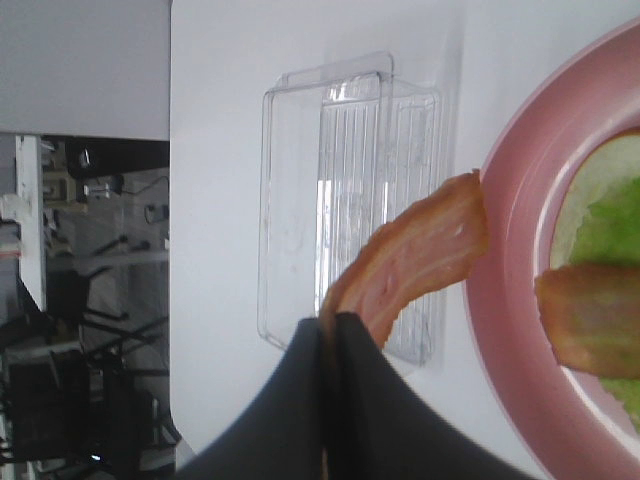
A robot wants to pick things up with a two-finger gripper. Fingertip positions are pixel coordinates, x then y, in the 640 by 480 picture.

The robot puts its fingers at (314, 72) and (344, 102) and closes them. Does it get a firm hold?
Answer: No

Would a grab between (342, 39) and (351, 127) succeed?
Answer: Yes

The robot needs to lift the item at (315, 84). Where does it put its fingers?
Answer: [[339, 55], [344, 113]]

